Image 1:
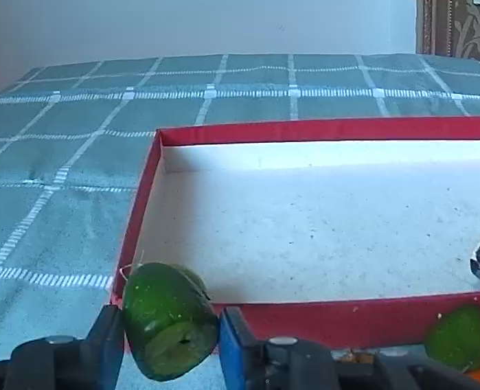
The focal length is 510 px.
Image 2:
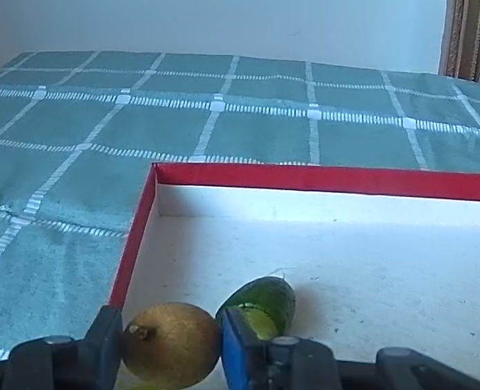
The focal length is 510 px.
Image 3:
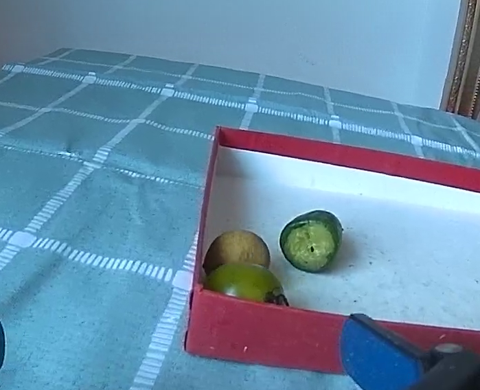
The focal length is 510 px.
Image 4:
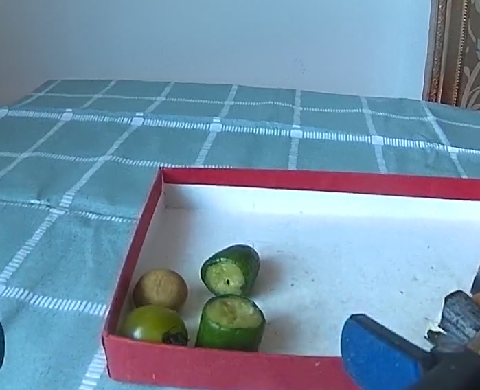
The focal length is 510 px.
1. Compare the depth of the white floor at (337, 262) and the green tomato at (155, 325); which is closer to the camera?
The green tomato is nearer the lens.
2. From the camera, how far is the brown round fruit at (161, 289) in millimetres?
Somewhere near 275 millimetres.
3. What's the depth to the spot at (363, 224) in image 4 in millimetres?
387 millimetres, roughly.
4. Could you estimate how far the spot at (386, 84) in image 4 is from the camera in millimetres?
About 949 millimetres.
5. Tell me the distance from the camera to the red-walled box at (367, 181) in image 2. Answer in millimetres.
The red-walled box at (367, 181) in image 2 sits about 304 millimetres away.
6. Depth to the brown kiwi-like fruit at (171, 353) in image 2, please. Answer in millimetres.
133 millimetres from the camera.
